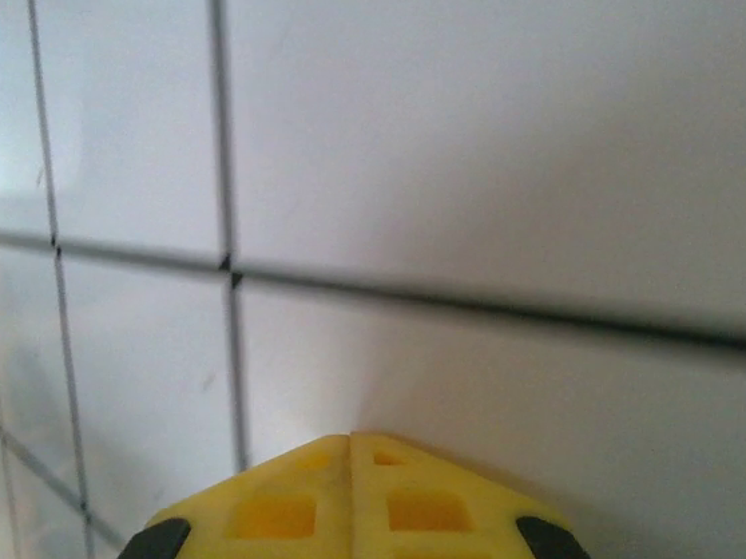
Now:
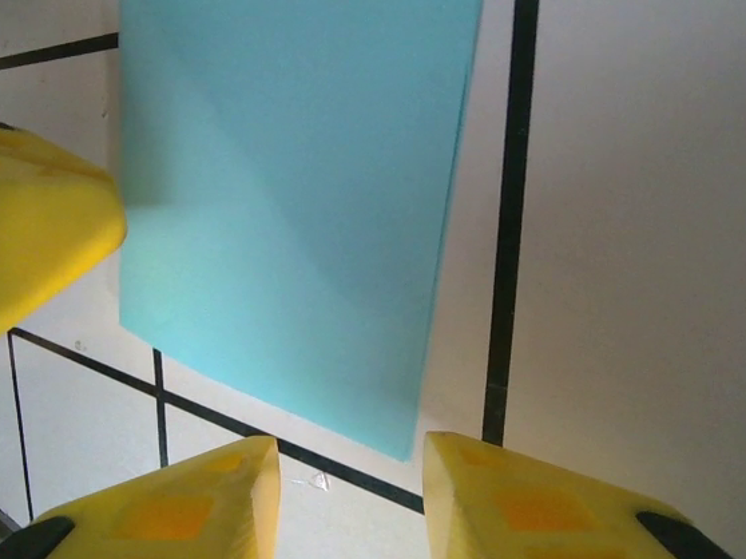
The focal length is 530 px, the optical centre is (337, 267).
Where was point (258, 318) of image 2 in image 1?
out of view
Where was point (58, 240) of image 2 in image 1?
out of view
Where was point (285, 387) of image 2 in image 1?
out of view
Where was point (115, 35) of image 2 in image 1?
out of view
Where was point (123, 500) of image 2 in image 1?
on the gripper
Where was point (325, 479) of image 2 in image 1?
out of view
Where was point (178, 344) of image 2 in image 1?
out of view
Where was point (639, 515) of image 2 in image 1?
on the gripper
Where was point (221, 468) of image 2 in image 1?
on the gripper
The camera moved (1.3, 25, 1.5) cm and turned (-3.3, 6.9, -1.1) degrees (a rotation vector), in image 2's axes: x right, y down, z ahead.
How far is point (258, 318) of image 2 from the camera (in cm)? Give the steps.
Match in image 1: out of view, so can't triangulate
Depth: about 12.7 cm
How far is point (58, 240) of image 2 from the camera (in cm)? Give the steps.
Match in image 1: out of view, so can't triangulate
Depth: about 10.7 cm
